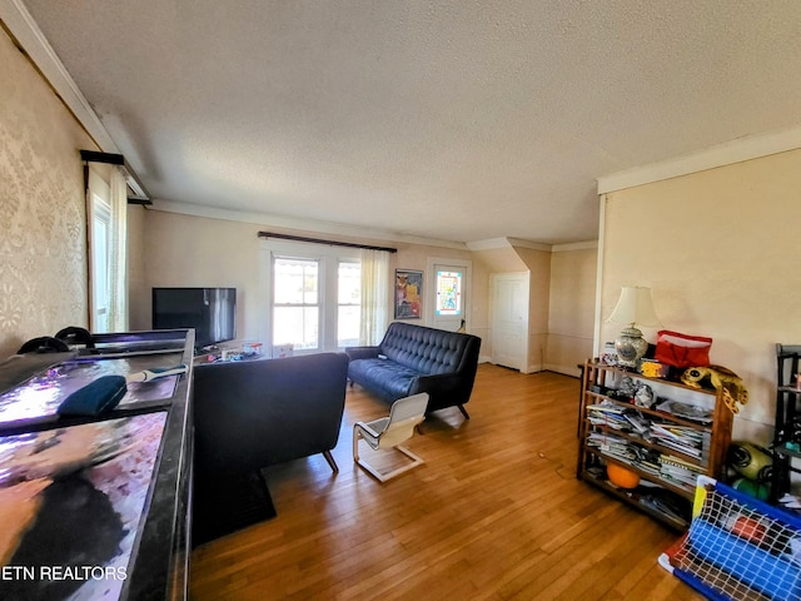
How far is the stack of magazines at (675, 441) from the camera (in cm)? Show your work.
Opposite edges: (649, 428), (708, 447)
Actual size ≈ 36.1 cm
Size in the image = √((708 - 649)² + (447 - 428)²) = 62 px
Focal length ≈ 310 px
Distance from the camera = focal length × actual size / size in the image = 310 × 36.1 / 62 = 180.5 cm
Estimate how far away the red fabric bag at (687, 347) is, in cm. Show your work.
Opposite edges: (655, 346), (709, 355)
Actual size ≈ 32.8 cm
Size in the image = √((709 - 655)² + (355 - 346)²) = 55 px
Distance from the camera = focal length × actual size / size in the image = 310 × 32.8 / 55 = 184.9 cm
